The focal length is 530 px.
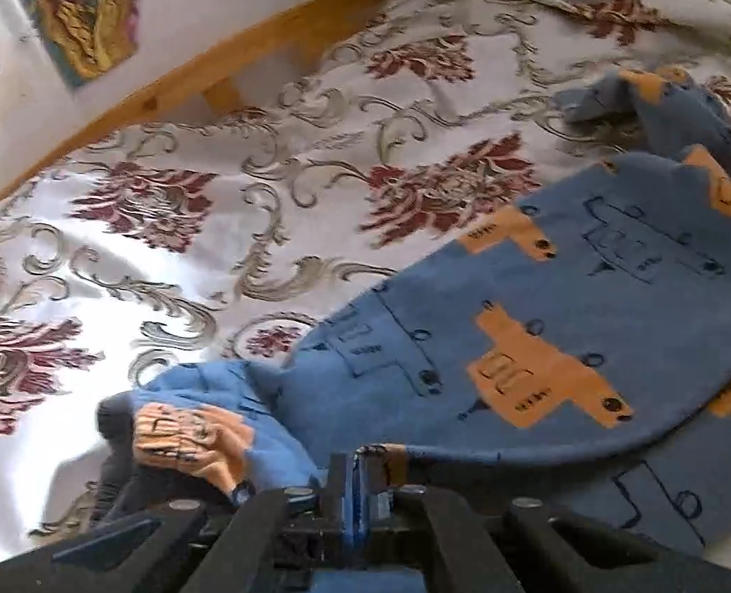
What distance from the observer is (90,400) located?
258 millimetres

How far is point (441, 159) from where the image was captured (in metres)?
0.497

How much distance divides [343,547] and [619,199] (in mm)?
258

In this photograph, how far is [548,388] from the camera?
0.208 metres

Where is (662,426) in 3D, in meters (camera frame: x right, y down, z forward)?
(0.110, 0.046, 0.165)

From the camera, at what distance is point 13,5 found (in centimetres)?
58.7

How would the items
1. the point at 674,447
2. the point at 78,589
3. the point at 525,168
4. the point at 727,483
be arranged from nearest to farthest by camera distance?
1. the point at 78,589
2. the point at 727,483
3. the point at 674,447
4. the point at 525,168

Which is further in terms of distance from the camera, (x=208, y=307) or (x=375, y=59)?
(x=375, y=59)

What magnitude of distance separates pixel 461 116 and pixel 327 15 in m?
0.422

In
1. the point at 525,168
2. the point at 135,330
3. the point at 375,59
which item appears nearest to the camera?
the point at 135,330

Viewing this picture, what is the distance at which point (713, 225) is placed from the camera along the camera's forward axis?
22.7 centimetres

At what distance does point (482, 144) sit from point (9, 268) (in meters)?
0.455

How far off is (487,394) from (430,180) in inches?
11.06

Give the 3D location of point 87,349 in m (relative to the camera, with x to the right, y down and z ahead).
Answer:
(-0.179, 0.031, 0.301)

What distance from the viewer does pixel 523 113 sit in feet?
1.607

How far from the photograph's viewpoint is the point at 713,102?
0.329 m

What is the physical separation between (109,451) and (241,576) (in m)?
0.198

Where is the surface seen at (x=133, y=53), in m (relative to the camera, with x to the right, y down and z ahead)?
(-0.369, -0.401, 0.720)

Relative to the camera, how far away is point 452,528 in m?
0.085

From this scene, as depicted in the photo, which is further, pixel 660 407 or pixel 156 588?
pixel 660 407

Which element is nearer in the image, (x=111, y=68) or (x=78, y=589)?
(x=78, y=589)

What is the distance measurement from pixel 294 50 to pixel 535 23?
1.335 ft

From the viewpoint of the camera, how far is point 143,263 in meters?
0.438
